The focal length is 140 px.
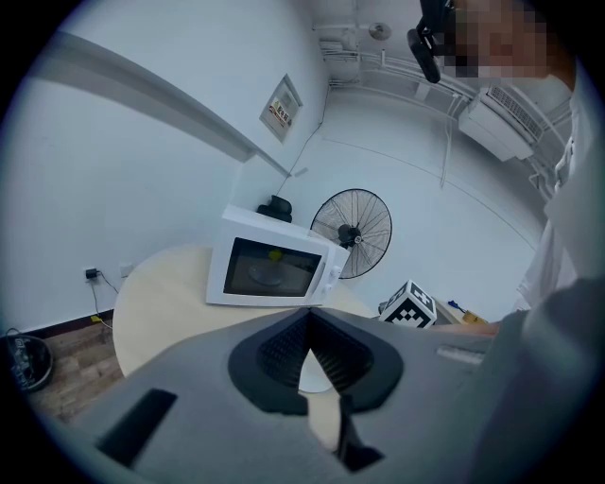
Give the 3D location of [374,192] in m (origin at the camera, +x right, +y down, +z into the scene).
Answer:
(0.798, -0.555, 1.514)

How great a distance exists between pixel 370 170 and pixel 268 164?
3.785ft

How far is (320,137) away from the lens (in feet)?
5.451

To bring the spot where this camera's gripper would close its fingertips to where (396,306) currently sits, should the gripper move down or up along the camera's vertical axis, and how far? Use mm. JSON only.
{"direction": "down", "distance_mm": 46}

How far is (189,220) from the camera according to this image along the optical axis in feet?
3.028

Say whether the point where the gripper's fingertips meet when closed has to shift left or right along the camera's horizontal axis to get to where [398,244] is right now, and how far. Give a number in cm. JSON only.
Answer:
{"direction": "right", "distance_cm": 105.0}

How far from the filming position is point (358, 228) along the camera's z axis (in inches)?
45.10

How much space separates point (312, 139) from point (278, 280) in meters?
1.927

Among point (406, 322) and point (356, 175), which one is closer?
point (406, 322)

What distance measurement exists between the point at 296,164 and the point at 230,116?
1.073 m

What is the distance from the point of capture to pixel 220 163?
968 millimetres

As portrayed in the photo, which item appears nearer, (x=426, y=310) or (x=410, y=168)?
(x=426, y=310)

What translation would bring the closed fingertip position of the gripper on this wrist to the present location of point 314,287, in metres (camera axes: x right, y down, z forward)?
(0.022, 0.112, 0.373)

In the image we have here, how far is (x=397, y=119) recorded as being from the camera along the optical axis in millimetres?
1352

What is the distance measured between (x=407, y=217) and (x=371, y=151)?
2.965ft

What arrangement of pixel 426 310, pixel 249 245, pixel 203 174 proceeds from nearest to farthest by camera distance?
pixel 426 310 → pixel 249 245 → pixel 203 174

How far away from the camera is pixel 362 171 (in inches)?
60.65

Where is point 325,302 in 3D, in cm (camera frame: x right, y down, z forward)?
(8.8, 27.4, 60.2)

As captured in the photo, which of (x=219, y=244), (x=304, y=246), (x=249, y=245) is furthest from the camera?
(x=304, y=246)

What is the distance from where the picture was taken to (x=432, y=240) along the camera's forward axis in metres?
1.344

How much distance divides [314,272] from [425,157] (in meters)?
2.012

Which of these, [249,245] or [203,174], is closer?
[249,245]

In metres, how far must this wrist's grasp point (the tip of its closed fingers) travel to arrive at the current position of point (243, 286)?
0.324

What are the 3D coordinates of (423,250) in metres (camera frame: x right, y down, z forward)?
(1.358, 0.124, 1.384)

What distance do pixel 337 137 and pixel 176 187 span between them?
183.0 centimetres

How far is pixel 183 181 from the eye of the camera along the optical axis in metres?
0.768

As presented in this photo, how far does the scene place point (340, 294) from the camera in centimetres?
73.3
